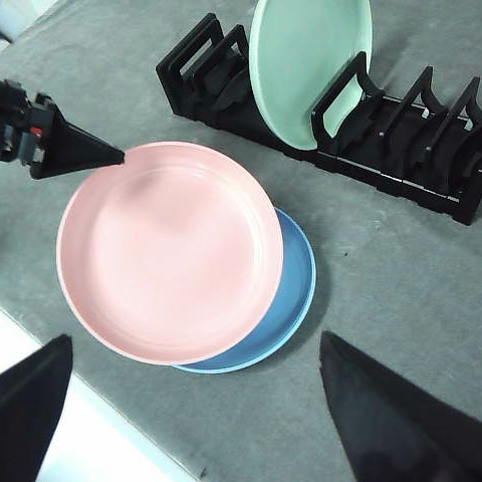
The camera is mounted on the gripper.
sideways move to the rack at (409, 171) = 21.7 centimetres to the right
the pink plate at (169, 246) distance (gripper tips) = 30.2 centimetres
side shift to align with the blue plate at (297, 286) = 9.9 centimetres to the right
the rack depth along approach from the jaw tips = 35.3 centimetres
